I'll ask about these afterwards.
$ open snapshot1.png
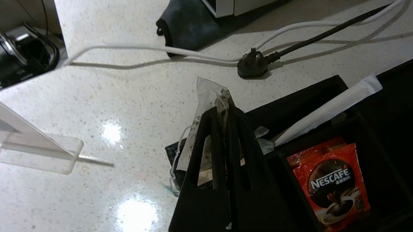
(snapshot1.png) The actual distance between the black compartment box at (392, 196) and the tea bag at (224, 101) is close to 6 inches.
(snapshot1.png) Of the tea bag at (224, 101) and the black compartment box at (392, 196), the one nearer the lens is the tea bag.
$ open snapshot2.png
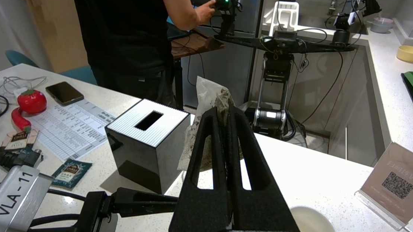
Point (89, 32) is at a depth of 36 inches.
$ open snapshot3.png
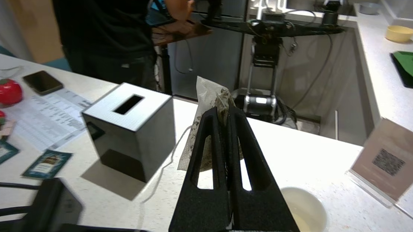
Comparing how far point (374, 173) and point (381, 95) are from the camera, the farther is point (381, 95).
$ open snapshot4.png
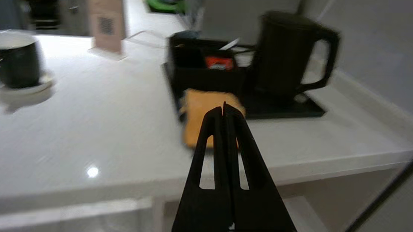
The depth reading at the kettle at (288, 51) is 19 inches.
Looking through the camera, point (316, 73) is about 29 inches away.
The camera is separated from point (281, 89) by 21 inches.
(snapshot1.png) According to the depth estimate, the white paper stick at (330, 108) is 8 inches from the camera.
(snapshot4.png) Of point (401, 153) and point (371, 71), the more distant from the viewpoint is point (371, 71).
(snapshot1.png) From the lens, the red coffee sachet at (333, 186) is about 8 inches away.
